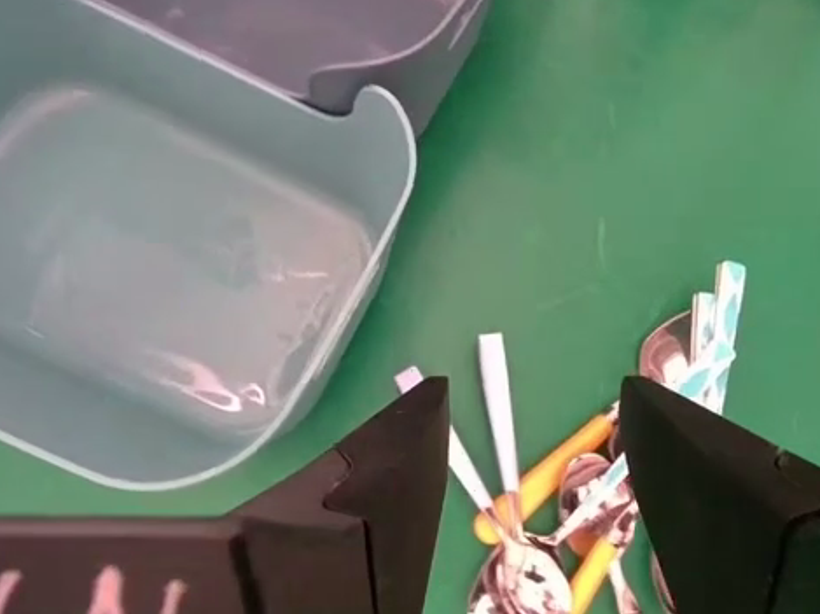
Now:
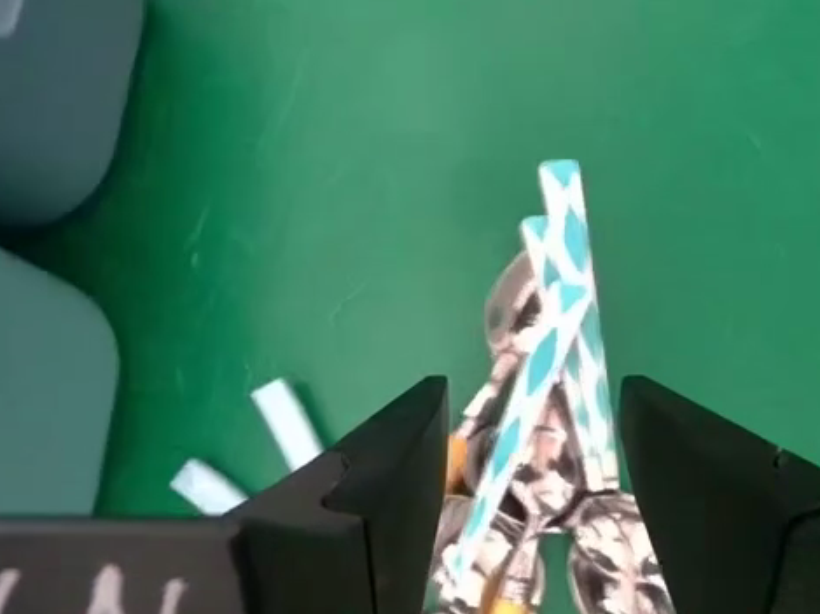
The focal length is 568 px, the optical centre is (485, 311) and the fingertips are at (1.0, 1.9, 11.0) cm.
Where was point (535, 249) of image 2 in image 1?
[702, 314]
